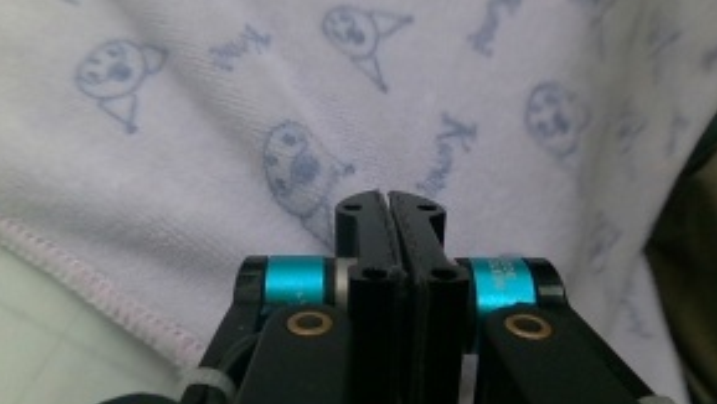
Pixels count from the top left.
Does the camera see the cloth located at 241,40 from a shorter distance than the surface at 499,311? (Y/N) N
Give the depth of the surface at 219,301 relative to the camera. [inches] 3.8 inches
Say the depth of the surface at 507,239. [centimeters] 12.9 centimeters
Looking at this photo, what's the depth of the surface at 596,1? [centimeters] 16.7 centimeters
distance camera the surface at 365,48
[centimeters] 14.9 centimeters
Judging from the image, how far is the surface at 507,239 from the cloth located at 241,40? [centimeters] 8.3 centimeters
